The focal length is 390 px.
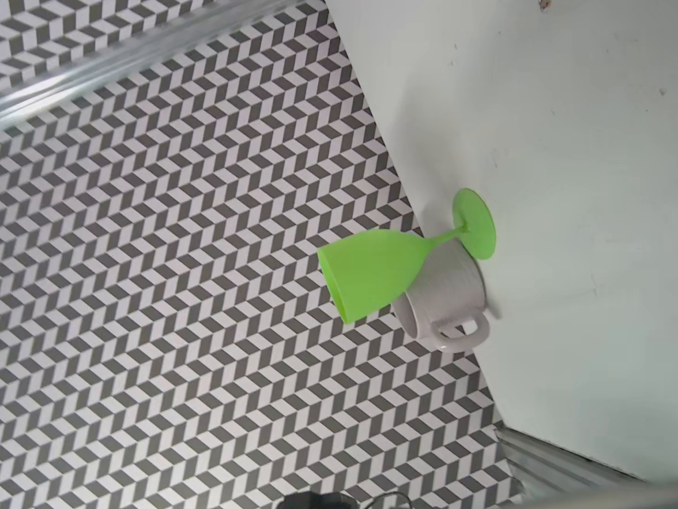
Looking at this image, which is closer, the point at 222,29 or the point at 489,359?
the point at 489,359

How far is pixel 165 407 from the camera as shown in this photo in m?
0.527

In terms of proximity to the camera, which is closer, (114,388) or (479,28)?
(479,28)

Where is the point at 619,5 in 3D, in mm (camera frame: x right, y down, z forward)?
(141, -119, 241)

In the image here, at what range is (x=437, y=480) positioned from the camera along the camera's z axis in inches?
22.76

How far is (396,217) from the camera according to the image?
636 mm

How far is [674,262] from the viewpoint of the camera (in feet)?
0.860

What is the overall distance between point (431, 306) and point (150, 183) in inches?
17.47

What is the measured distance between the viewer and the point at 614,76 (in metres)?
0.256

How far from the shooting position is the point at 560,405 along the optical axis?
0.422 m

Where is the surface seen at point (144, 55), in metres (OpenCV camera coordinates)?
(-0.305, -0.291, 0.595)

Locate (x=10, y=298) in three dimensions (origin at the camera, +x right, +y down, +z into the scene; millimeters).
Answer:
(-498, 60, 512)

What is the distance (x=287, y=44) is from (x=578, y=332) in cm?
55.4

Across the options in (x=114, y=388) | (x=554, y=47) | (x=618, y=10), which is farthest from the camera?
(x=114, y=388)

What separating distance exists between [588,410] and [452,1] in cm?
35.4

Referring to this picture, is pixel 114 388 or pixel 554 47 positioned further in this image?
pixel 114 388

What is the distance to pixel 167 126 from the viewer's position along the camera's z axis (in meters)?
0.596

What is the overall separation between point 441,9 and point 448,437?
0.504 m

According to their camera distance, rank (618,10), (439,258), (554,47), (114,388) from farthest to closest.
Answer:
1. (114,388)
2. (439,258)
3. (554,47)
4. (618,10)

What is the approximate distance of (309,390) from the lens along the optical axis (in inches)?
22.41

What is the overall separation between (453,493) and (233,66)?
70.0 centimetres

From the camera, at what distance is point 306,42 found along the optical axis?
65.8 centimetres

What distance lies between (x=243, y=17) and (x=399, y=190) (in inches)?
14.14
